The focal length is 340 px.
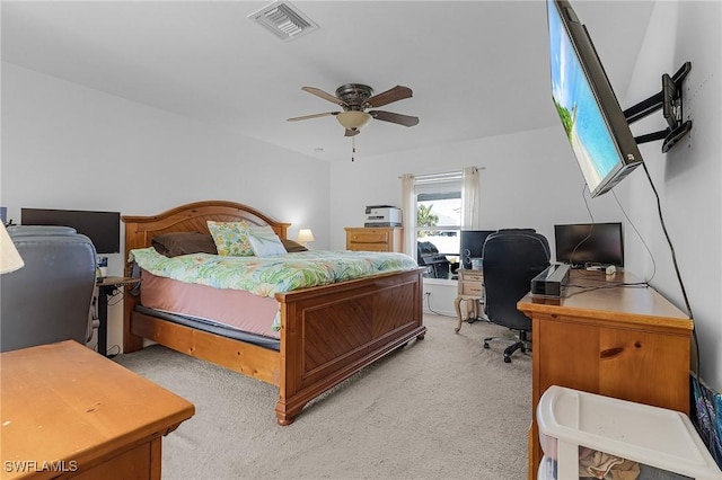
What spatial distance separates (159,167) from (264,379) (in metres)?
2.58

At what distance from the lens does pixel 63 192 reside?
113 inches

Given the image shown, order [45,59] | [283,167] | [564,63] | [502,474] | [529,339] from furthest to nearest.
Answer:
[283,167] → [529,339] → [45,59] → [502,474] → [564,63]

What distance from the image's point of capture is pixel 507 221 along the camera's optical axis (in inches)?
172

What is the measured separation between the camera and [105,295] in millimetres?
2867

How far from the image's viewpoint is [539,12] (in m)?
1.97

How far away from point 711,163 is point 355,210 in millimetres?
4724

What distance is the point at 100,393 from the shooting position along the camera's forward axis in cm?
77

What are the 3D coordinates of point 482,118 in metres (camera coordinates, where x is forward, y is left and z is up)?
(3.78, -1.34, 1.34)

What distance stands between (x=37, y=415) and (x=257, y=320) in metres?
1.59

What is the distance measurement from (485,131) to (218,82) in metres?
3.05

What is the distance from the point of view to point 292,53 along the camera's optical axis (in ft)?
7.87

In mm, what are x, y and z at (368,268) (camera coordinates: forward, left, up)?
(2828, -61, -238)

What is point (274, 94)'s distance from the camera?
10.1 ft

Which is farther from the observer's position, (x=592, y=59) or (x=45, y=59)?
(x=45, y=59)

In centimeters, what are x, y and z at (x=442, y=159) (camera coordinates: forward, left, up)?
(485, -116, 114)

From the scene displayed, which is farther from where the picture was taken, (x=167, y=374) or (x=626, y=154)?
(x=167, y=374)

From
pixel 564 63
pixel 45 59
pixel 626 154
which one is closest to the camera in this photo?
pixel 626 154

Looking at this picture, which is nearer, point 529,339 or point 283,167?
point 529,339

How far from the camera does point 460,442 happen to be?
6.08 feet

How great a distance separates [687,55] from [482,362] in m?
2.47

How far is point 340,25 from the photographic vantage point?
82.1 inches

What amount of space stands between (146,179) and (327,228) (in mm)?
2991
